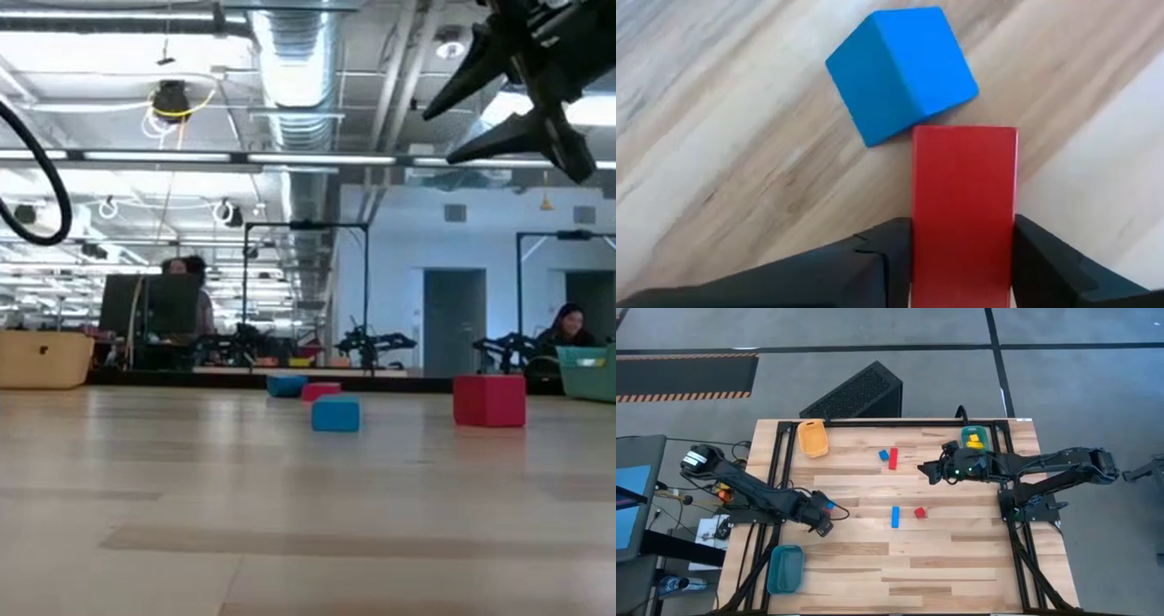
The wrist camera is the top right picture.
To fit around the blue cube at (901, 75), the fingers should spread 38 millimetres.
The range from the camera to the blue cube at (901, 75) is 86 millimetres.
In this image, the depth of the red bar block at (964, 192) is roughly 94 millimetres.
